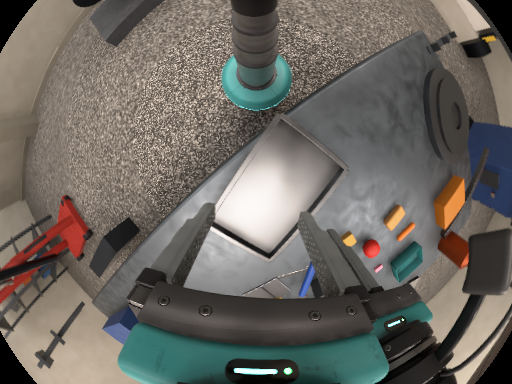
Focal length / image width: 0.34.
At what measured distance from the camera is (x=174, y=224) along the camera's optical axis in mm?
447

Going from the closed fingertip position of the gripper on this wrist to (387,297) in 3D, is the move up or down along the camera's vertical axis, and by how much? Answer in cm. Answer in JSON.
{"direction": "down", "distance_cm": 4.8}

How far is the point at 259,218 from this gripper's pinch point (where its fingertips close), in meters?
0.234

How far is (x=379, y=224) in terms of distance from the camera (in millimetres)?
442

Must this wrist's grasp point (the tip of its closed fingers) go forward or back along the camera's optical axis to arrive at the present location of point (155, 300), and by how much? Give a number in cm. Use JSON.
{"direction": "back", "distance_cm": 12.1}

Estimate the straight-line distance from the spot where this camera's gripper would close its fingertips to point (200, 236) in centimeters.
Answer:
6.5

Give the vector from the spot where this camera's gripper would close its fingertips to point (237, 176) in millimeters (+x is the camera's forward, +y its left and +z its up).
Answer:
(176, 38, 53)

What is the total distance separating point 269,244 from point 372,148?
364 millimetres

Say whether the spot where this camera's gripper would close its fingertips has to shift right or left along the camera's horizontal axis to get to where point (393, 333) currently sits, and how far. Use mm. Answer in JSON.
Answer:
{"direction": "right", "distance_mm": 68}

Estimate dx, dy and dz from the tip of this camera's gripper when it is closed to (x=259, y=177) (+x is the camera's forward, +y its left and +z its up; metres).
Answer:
(0.202, -0.006, 0.053)

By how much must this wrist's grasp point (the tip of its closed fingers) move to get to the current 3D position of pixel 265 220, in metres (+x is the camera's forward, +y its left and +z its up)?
(0.232, -0.021, -0.043)

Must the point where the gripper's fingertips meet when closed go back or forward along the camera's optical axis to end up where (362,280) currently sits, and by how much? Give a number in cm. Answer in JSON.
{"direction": "back", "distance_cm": 5.6}

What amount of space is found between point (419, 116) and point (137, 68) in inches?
72.13

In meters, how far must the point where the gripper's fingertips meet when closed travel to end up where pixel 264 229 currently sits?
0.249

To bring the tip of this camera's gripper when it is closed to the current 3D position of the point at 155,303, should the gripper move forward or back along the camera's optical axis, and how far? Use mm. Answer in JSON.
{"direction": "back", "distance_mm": 122}

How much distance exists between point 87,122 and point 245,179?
1.978 m

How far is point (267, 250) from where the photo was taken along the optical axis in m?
0.425

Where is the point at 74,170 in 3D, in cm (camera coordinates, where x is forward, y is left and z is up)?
(125.4, 212.7, 25.2)

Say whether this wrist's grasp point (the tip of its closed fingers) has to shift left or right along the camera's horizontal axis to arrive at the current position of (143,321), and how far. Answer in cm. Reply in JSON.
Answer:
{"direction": "left", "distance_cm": 3.7}

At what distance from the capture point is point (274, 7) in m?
0.218
